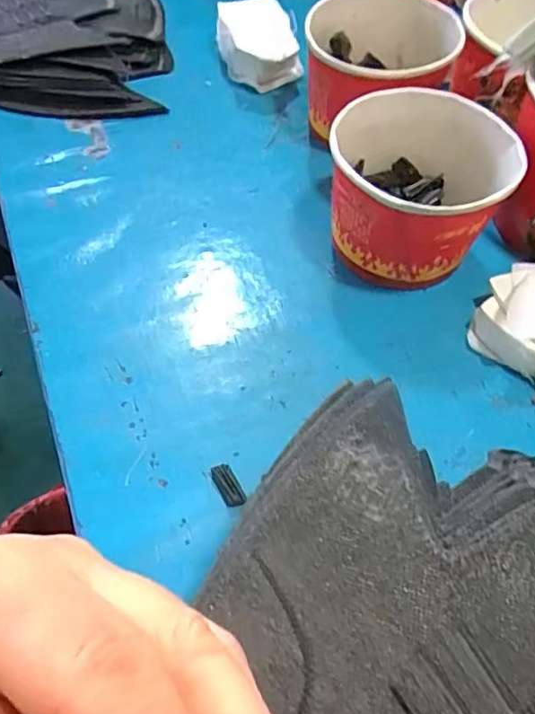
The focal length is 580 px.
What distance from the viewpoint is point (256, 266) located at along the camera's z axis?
41.6 cm

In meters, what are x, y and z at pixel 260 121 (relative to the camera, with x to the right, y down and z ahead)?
(-0.006, -0.205, 0.508)

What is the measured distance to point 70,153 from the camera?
1.512ft

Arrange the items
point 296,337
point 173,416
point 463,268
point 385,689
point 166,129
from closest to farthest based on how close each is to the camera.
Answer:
point 385,689
point 173,416
point 296,337
point 463,268
point 166,129

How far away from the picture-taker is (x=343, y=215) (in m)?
0.389

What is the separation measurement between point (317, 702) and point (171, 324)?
25.6 centimetres

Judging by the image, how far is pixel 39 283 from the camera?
38.7 cm

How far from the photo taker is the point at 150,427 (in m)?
0.339

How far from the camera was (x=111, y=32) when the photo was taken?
0.524 meters

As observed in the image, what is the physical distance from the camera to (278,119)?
0.512 metres

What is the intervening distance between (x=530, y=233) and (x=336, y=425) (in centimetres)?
29.1

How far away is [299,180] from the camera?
47.6cm

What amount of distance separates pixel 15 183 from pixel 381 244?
27.7 centimetres

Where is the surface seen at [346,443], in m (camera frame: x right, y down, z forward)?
(0.028, 0.031, 0.208)

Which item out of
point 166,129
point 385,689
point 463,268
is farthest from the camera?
point 166,129

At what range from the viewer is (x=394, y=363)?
1.242 ft

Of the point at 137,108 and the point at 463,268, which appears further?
the point at 137,108

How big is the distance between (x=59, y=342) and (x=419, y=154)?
28.7 centimetres

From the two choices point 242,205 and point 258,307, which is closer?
point 258,307

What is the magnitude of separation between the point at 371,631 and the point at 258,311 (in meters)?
0.247

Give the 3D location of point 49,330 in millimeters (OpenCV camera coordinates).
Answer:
(-139, -17, 368)

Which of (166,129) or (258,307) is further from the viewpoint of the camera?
(166,129)
